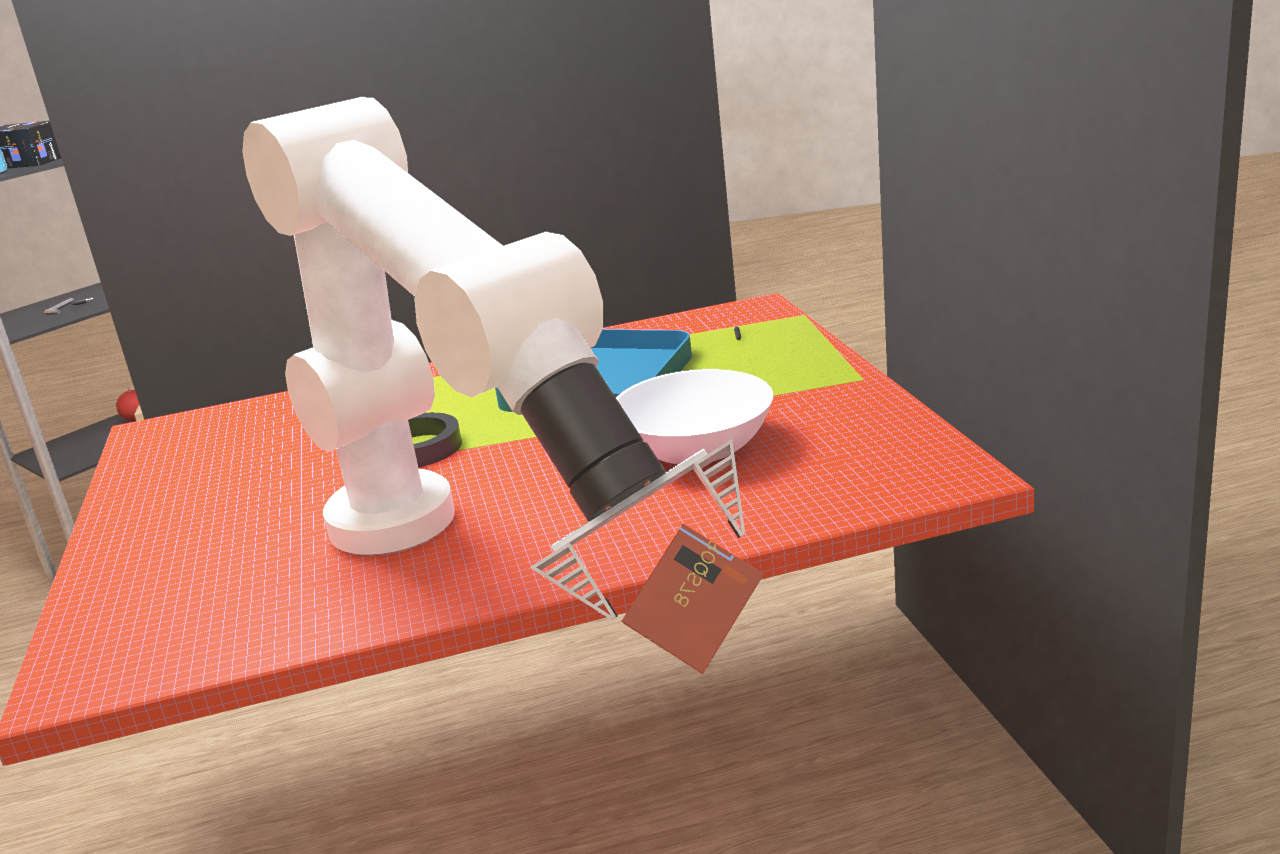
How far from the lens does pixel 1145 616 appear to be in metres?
1.34

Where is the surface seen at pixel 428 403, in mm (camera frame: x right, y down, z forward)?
(-211, -23, 1201)

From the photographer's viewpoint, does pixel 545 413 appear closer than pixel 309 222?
Yes

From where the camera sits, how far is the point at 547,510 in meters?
1.24

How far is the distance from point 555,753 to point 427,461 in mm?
653

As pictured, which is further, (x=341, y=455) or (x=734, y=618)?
(x=341, y=455)

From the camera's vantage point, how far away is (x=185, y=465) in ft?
4.81

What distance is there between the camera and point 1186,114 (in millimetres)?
1102

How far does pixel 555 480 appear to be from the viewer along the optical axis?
1.31 metres

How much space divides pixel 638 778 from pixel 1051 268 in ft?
3.03

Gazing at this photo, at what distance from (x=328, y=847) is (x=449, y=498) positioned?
29.13 inches

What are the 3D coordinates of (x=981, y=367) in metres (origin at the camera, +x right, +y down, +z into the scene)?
(0.452, -0.079, 1.592)

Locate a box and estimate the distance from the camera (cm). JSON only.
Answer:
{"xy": [692, 598], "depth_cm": 86.7}

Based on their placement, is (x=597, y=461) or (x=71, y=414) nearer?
(x=597, y=461)

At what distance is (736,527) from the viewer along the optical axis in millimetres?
886

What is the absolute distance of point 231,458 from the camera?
4.815 ft

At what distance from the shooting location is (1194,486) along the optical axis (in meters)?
1.21

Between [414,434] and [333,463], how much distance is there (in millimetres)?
102
